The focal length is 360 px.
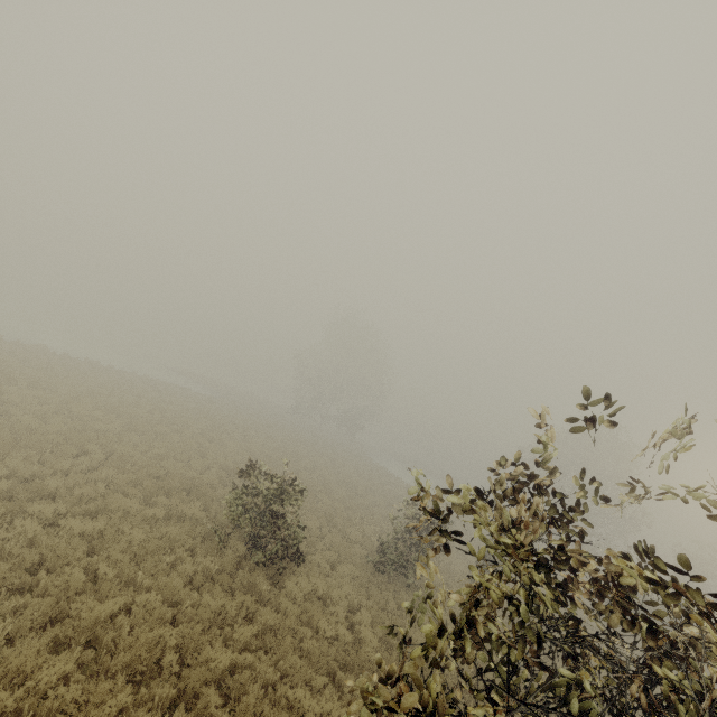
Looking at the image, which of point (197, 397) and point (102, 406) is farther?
point (197, 397)

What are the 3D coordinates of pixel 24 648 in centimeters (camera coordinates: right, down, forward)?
(-529, 458, 567)

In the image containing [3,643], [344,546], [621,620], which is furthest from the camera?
[344,546]

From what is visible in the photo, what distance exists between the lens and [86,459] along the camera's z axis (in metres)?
12.6

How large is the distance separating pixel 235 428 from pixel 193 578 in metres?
19.1

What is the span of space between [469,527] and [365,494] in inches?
459

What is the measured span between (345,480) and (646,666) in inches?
1031

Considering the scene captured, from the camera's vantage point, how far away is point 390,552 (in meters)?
13.6

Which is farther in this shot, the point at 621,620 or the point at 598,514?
the point at 598,514

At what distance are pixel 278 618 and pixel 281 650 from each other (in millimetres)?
1229

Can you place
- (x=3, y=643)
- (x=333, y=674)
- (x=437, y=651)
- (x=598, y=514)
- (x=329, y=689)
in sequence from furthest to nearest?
(x=598, y=514) > (x=333, y=674) > (x=329, y=689) > (x=3, y=643) > (x=437, y=651)

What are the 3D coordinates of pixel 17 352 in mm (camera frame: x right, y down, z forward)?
(-21708, -392, 22812)

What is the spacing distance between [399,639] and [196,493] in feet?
28.1

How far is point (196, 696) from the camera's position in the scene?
6.46 meters

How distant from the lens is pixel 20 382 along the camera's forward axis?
682 inches

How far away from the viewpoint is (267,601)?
10039mm

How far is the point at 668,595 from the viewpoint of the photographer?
8.05 feet

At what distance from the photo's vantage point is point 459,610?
1505cm

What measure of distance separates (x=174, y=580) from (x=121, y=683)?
3.01 meters

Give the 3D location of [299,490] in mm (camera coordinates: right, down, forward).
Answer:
(-1914, 4283, 11664)

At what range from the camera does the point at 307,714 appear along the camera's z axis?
6.67 metres

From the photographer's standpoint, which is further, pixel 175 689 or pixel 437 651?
pixel 175 689
